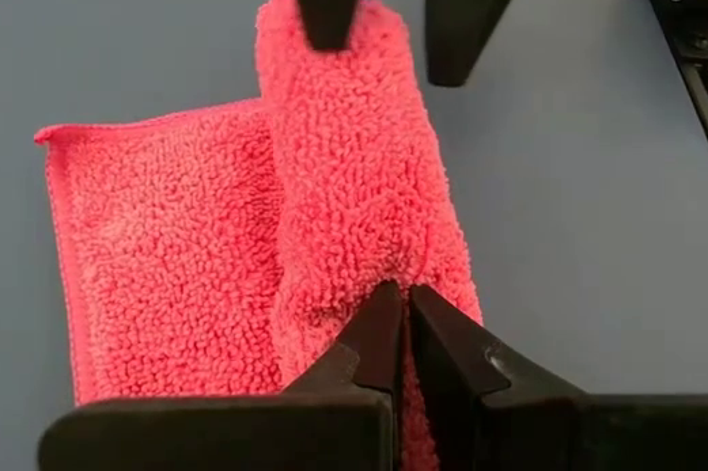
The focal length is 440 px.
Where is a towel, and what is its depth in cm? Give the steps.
Location: (243, 208)
Endpoints: (59, 249), (437, 147)
Size in the image = sqrt((437 - 59)^2 + (249 - 147)^2) = 392 px
Actual size ≈ 10.7 cm
Depth = focal length * actual size / size in the image = 440 * 10.7 / 392 = 12.0 cm
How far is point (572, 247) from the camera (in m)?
0.138
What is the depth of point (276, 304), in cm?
11.0
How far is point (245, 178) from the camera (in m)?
0.134
